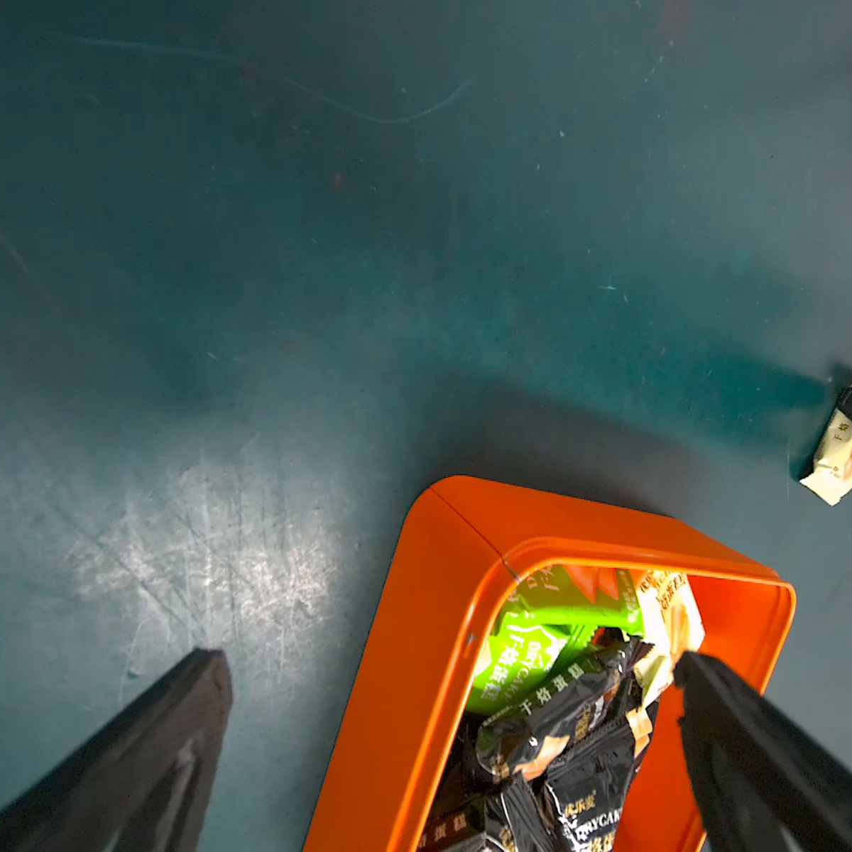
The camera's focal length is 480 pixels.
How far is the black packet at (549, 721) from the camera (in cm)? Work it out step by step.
Actual span ≈ 7.3 cm
Edge pixels: (474, 772), (631, 668)
Span in pixels = √((631 - 474)² + (772 - 668)²) = 188 px
Depth = focal length · actual span / span in pixels = 480 · 7.3 / 188 = 18.6 cm
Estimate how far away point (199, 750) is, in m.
0.086
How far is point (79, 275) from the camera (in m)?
0.118
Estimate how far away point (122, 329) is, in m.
0.125
